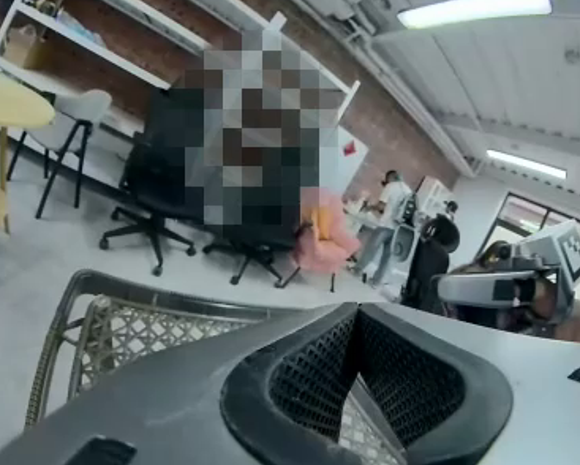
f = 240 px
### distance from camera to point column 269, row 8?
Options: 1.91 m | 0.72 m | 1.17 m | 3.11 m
1.91 m

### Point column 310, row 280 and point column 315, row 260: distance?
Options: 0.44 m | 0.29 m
0.44 m

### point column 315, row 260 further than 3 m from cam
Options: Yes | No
No

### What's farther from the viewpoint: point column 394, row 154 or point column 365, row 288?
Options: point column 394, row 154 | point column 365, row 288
point column 394, row 154

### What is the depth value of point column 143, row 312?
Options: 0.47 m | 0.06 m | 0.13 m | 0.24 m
0.47 m

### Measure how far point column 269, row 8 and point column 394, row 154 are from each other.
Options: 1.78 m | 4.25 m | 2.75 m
2.75 m

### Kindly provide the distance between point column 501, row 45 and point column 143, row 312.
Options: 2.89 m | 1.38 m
2.89 m

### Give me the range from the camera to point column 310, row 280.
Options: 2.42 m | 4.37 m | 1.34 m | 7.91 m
2.42 m

